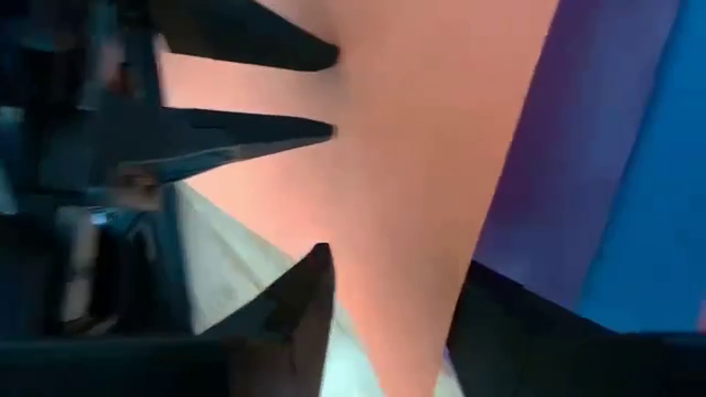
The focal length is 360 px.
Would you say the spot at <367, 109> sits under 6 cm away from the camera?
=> no
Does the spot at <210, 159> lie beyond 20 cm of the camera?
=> no
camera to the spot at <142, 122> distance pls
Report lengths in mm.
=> I'd say 114 mm.
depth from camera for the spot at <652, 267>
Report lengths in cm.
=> 8.2 cm from the camera.
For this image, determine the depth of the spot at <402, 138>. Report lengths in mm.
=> 126 mm or so.
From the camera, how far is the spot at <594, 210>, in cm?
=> Around 8.8 cm.
